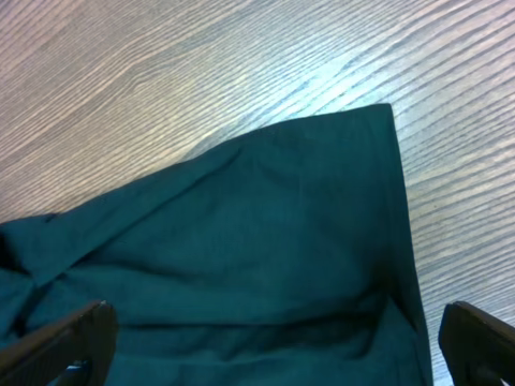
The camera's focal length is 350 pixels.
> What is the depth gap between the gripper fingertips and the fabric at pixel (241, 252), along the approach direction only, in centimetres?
20.3 centimetres or so.
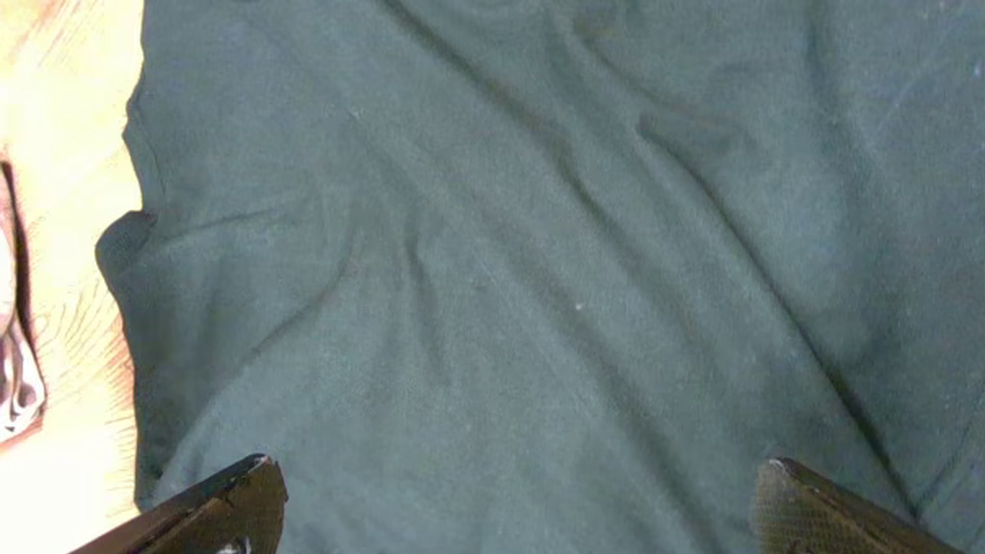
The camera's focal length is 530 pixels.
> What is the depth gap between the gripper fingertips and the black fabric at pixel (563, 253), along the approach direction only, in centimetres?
18.8 centimetres or so.
